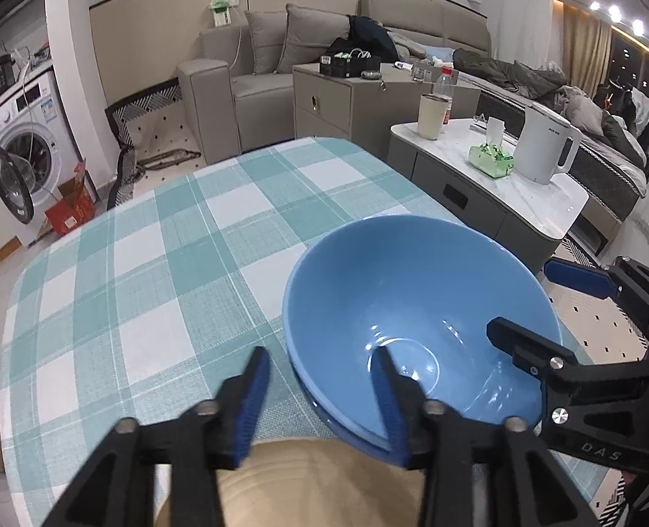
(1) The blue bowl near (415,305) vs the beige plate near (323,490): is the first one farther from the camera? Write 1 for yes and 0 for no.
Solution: 1
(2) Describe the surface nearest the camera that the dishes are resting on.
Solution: The dishes are on a table covered with a teal-and-white checked cloth.
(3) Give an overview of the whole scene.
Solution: Blue and beige dishes sit on a table with a checked cloth, with black and blue gripper parts in the foreground. Behind the table are a grey sofa, a bed and low cabinets holding a white pitcher and other household items. A white front-loading washing machine stands at the left.
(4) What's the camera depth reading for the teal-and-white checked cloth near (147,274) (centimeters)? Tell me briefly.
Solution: Depth: 28.5 centimetres.
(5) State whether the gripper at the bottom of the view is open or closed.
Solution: It is open.
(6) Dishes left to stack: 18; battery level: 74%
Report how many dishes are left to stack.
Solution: There are 18 dishes left to stack.
